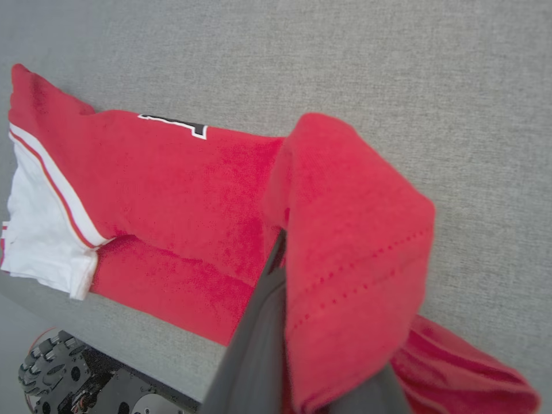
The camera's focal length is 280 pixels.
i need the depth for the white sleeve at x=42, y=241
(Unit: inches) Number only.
9.5

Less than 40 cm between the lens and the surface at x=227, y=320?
Yes

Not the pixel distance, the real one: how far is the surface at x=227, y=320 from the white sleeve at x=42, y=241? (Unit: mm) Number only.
181

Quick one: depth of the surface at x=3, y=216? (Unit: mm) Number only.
306

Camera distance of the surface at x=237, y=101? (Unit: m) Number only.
0.200

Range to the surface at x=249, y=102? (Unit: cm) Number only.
19.6

